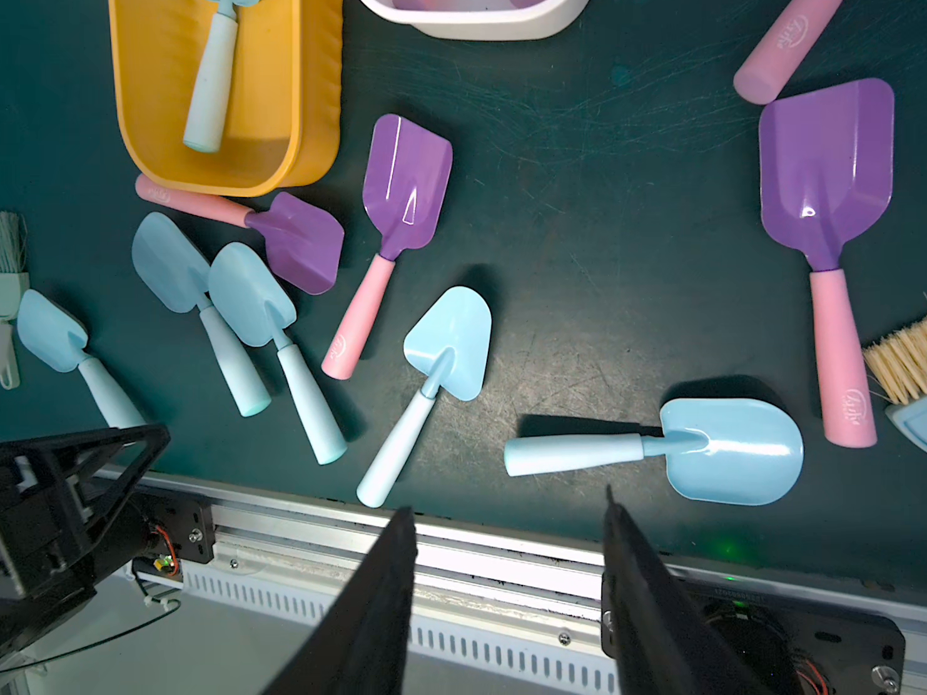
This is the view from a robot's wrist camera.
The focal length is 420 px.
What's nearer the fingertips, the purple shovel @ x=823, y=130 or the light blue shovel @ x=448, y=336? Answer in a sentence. Of the purple shovel @ x=823, y=130 and the light blue shovel @ x=448, y=336, the one closer to the gripper's fingertips is the light blue shovel.
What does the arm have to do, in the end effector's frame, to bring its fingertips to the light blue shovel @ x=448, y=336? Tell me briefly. Move 44 mm left, 85 mm down and 224 mm forward.
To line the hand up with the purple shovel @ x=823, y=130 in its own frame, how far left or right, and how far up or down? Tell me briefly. The gripper should go 188 mm right and 61 mm up.
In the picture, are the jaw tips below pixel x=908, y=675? No.
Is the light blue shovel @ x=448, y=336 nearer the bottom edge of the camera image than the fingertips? No.
